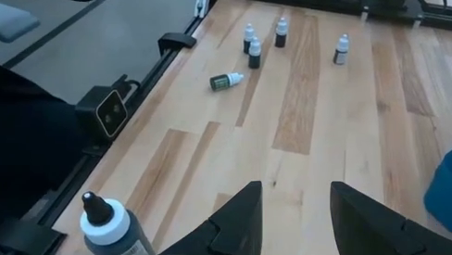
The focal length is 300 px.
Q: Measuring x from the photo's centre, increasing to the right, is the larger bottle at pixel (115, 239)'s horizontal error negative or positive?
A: Negative
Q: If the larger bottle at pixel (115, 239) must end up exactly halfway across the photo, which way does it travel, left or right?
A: Right
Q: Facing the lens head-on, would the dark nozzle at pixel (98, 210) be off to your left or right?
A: Right
